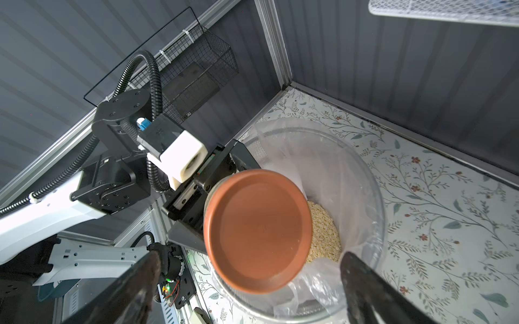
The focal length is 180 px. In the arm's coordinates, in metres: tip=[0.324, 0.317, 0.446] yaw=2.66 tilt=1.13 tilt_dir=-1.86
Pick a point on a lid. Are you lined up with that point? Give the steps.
Lid: at (258, 217)
Going straight down, the gripper lands at: (276, 272)
Offset right in the image ≈ -0.005 m
Offset up in the image ≈ 0.030 m
Image right, in the arm's axes = (cos(yaw), sin(yaw)) = (cos(2.66), sin(2.66)) = (-0.886, 0.463)
Image up, in the arm's axes = (-sin(yaw), cos(yaw)) = (-0.463, -0.886)
Move = offset right × image right + offset up × image up = -0.005 × (-0.886, 0.463) + 0.030 × (-0.463, -0.886) = (-0.009, -0.029) m
Goal = tip + move = (0.324, 0.317) + (-0.009, -0.029) = (0.315, 0.288) m
Length of the move = √((-0.009)² + (-0.029)²) = 0.030 m
Lined up (within 0.02 m)? 0.030 ≥ 0.02, so no
